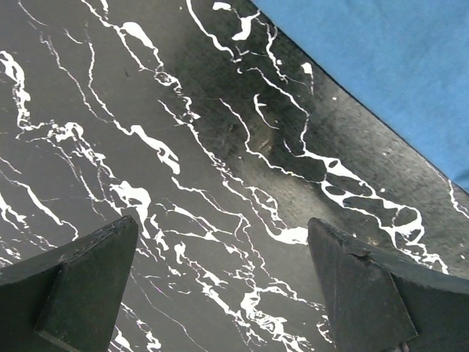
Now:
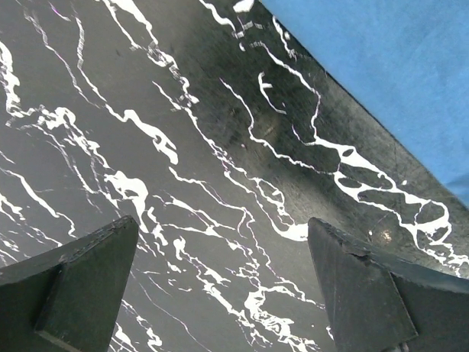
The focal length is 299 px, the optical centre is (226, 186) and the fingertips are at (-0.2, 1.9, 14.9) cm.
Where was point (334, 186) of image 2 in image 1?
[322, 194]
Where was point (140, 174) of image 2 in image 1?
[144, 184]
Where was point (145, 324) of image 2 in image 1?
[145, 327]
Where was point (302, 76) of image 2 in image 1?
[293, 97]
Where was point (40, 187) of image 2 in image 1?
[45, 196]
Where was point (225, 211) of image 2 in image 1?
[223, 217]
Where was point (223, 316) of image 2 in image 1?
[220, 317]
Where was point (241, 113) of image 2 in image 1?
[239, 129]
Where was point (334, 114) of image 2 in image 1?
[320, 131]
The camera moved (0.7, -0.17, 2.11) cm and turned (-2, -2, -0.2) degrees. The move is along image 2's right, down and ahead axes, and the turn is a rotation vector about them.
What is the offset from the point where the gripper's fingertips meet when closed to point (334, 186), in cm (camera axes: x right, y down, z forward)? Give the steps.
Same point in image 1: (322, 194)
Lens distortion: small
Corrected for the turn = (322, 194) rotated by (2, 2, 0.2) degrees = (334, 184)
Shift in y = 184 - 186 = -2 px, too small to triangulate
Estimated depth ≈ 19.1 cm
Right of the camera = (x - centre x) × depth / focal length = (334 - 226) × 19.1 / 299 = 6.9 cm
Down from the camera = (y - centre y) × depth / focal length = (186 - 186) × 19.1 / 299 = 0.0 cm
Offset = (right, down, depth) - fingertips = (6.9, 0.0, 19.1) - (-0.2, 1.9, 14.9) = (7.1, -1.9, 4.2) cm
Between the fingers? no
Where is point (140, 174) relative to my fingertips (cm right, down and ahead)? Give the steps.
Same point in image 1: (144, 184)
Lens distortion: small
Corrected for the turn = (144, 184) rotated by (2, 2, 0.2) degrees = (155, 173)
Shift in x = 155 - 140 = 15 px
Pixels from centre = 155 - 226 = -71 px
Depth = (focal length × move right - pixels from centre × move ahead) / shift = (299 × 0.7 - (-71) × 2.11) / 15 = (209.3 - (-149.81)) / 15 = 359.11 / 15 = 23.9 cm
Right of the camera = (x - centre x) × depth / focal length = (140 - 226) × 23.9 / 299 = -6.9 cm
Down from the camera = (y - centre y) × depth / focal length = (174 - 186) × 23.9 / 299 = -1.0 cm
Offset = (right, down, depth) - fingertips = (-6.9, -1.0, 23.9) - (-0.2, 1.9, 14.9) = (-6.7, -2.9, 9.0) cm
Between the fingers? no
